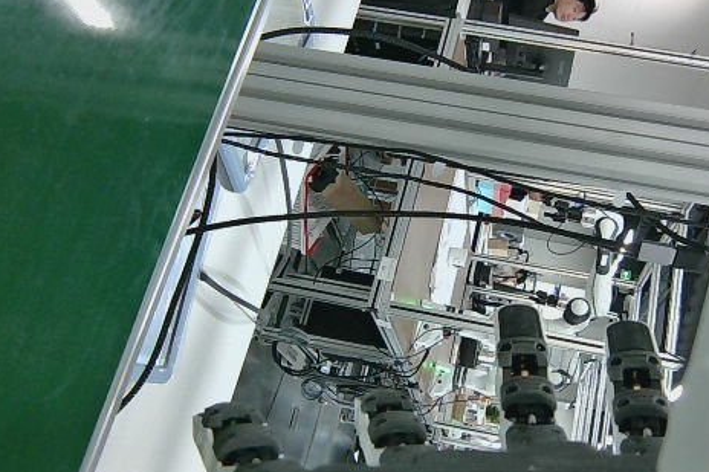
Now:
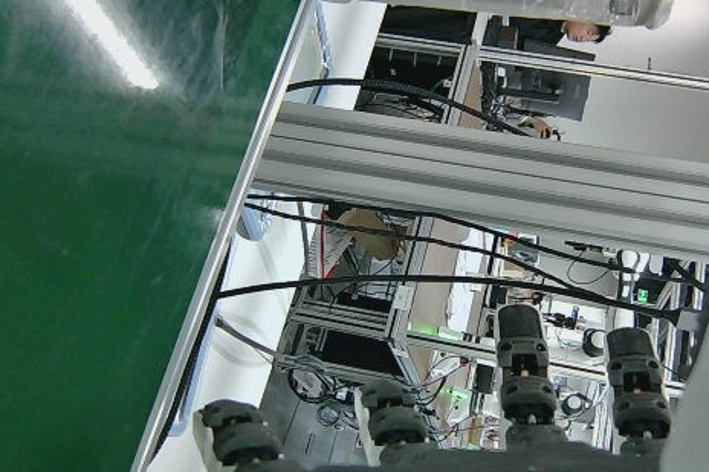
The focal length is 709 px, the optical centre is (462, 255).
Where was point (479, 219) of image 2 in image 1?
[452, 155]
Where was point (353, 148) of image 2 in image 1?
[333, 88]
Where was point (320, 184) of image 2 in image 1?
[302, 121]
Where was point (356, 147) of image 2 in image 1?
[342, 87]
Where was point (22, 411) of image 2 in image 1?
[29, 266]
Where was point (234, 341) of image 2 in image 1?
[217, 295]
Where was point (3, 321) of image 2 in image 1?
[14, 178]
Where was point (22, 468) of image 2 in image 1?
[29, 319]
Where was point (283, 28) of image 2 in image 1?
out of view
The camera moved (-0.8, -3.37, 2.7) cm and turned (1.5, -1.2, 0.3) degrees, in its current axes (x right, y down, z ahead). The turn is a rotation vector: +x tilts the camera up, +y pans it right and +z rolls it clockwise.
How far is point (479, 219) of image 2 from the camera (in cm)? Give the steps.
Match in image 1: (452, 155)
Lens distortion: small
With the camera's turn undone = (452, 155) rotated by (-1.5, 1.2, -0.3) degrees = (466, 174)
Parallax in y = 174 - 219 = -45 px
Pixels from centre = 174 - 255 = -81 px
Depth = (focal length · move down - pixels from centre · move ahead) / parallax = (709 · (-3.37) - (-81) · 2.7) / (-45) = (-2389.33 - (-218.7)) / (-45) = -2170.63 / (-45) = 48.2 cm
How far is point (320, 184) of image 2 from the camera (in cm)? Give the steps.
Match in image 1: (302, 121)
Lens distortion: small
With the camera's turn undone = (302, 121) rotated by (-1.5, 1.2, -0.3) degrees = (318, 141)
Parallax in y = 141 - 184 = -43 px
Pixels from centre = 141 - 255 = -114 px
Depth = (focal length · move down - pixels from centre · move ahead) / parallax = (709 · (-3.37) - (-114) · 2.7) / (-43) = (-2389.33 - (-307.8)) / (-43) = -2081.53 / (-43) = 48.4 cm
